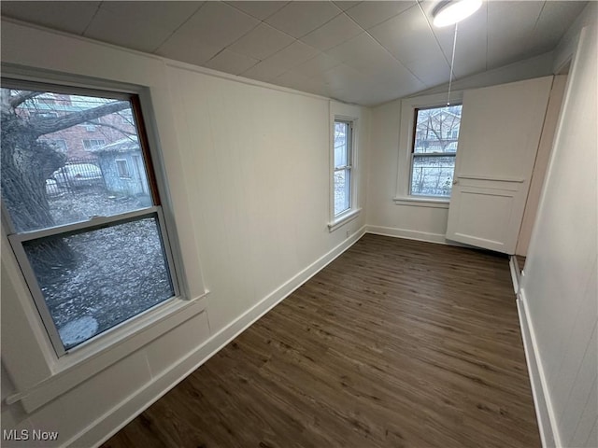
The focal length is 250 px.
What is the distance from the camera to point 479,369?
167 cm

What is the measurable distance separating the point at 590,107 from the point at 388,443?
210cm

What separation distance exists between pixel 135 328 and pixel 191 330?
1.23ft

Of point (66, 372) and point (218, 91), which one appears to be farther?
point (218, 91)

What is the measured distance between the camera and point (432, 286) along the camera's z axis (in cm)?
267

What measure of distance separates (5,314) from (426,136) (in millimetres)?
4302

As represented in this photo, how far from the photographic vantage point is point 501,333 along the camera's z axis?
1.97m

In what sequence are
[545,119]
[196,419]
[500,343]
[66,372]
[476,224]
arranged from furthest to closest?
[476,224] → [545,119] → [500,343] → [196,419] → [66,372]

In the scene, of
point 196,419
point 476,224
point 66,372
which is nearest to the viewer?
point 66,372

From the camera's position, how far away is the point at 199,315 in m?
1.77

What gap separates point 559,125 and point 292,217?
7.59ft

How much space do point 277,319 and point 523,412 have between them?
1686 millimetres

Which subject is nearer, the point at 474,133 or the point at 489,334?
the point at 489,334

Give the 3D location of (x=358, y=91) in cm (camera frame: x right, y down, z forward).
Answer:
(67, -149, 283)

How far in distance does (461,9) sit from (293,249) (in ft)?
7.06

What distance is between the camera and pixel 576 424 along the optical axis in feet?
3.33

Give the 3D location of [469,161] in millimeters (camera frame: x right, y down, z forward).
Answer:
(2152, -796, 3166)

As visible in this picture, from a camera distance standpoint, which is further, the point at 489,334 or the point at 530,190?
the point at 530,190

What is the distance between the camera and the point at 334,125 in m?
2.94

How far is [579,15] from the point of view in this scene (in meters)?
1.80

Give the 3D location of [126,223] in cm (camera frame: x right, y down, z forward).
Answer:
(-96, 0, 140)

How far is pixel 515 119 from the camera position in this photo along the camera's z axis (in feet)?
9.18

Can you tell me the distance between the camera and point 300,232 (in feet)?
8.82
